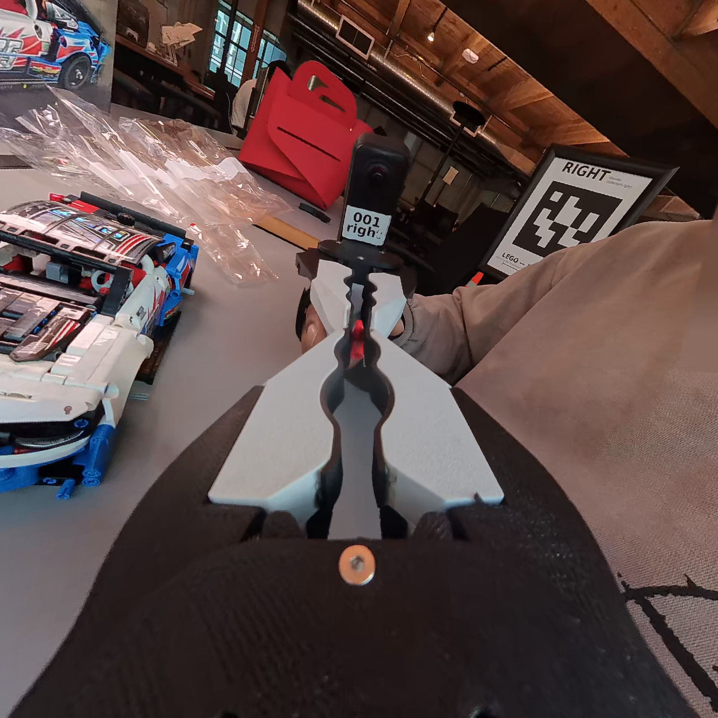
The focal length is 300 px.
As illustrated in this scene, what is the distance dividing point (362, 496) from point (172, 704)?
207 mm

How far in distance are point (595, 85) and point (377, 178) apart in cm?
457.7

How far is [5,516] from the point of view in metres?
0.14

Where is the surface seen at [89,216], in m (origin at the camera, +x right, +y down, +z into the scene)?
(-0.204, -0.108, 0.228)

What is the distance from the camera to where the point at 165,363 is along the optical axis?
24.3 centimetres

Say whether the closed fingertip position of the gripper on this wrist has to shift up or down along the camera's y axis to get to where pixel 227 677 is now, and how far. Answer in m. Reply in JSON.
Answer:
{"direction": "down", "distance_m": 0.056}

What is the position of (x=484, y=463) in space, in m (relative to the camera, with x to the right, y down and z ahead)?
(0.030, 0.025, 0.072)

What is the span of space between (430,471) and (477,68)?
7.05 meters

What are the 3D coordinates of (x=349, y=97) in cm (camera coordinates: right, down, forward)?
(-2.7, -70.5, 81.1)

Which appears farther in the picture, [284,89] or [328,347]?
[284,89]

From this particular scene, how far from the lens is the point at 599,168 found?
0.63 metres

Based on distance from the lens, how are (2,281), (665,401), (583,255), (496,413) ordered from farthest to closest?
1. (583,255)
2. (496,413)
3. (665,401)
4. (2,281)

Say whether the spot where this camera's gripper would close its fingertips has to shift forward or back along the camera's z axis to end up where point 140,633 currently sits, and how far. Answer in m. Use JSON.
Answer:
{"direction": "back", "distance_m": 0.110}

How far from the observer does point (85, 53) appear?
1.393ft

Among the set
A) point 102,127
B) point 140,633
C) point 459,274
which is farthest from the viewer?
point 459,274

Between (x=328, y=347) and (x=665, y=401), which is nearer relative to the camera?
(x=328, y=347)

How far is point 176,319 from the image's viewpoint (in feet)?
0.92

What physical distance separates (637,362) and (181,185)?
606mm

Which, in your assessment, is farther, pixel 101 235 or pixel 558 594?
pixel 101 235

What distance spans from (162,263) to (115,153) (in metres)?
0.28

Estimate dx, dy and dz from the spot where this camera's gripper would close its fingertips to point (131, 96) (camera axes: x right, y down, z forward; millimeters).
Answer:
(-552, -622, 578)

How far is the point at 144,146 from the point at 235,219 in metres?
0.18

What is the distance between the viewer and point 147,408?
206mm

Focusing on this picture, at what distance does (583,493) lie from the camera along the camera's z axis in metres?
0.20

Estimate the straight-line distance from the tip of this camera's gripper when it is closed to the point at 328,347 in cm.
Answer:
3.9

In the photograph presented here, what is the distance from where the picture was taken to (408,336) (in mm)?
356

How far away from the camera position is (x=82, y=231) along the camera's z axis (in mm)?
206
